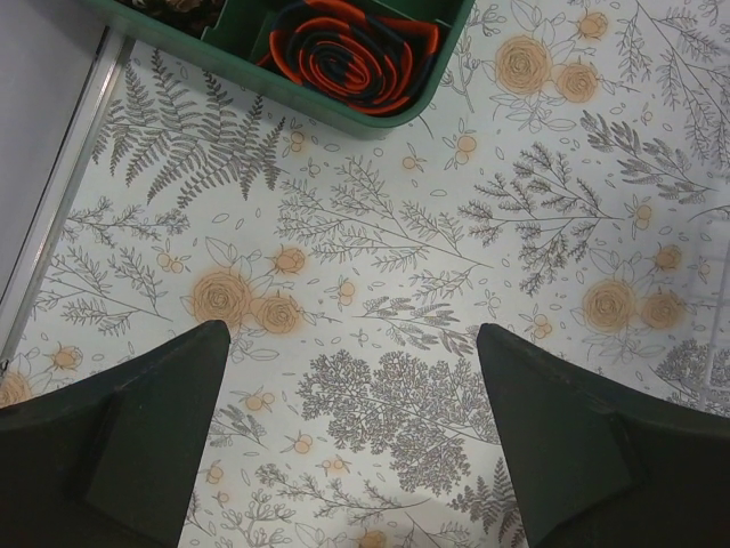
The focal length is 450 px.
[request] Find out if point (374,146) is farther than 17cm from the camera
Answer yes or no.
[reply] Yes
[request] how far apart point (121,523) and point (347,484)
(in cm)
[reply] Just about 27.3cm.
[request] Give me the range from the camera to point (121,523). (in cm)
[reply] Roughly 8.4cm from the viewpoint.
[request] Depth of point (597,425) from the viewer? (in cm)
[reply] Roughly 7.7cm from the viewpoint.
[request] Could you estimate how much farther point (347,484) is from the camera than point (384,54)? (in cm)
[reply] Roughly 7.9cm.
